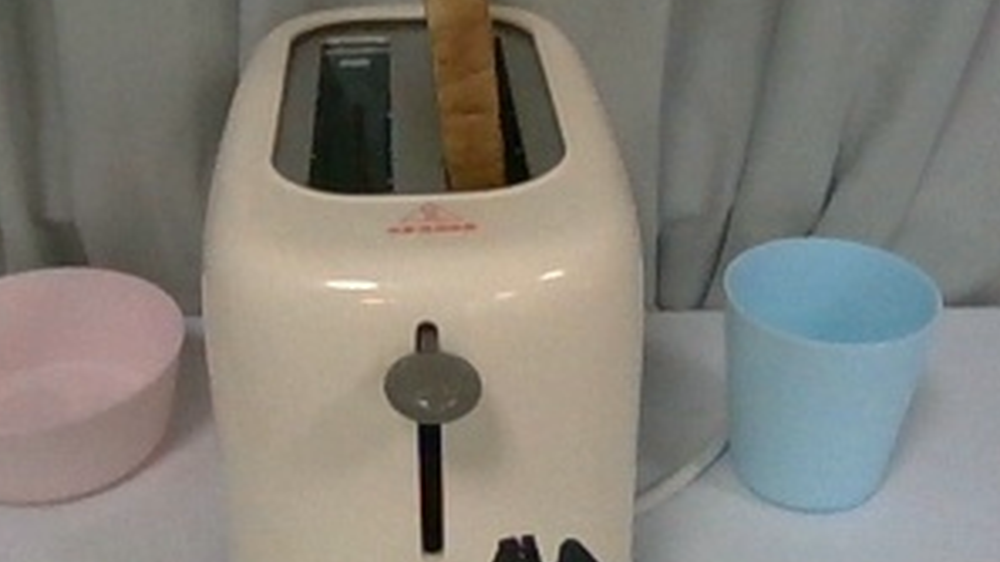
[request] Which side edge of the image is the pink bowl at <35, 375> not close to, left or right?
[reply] right
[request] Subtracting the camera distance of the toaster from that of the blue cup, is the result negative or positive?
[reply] positive
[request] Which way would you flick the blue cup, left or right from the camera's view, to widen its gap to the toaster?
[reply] right
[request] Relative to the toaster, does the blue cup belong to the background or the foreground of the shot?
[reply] the background
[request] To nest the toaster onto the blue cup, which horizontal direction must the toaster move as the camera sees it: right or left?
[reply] right
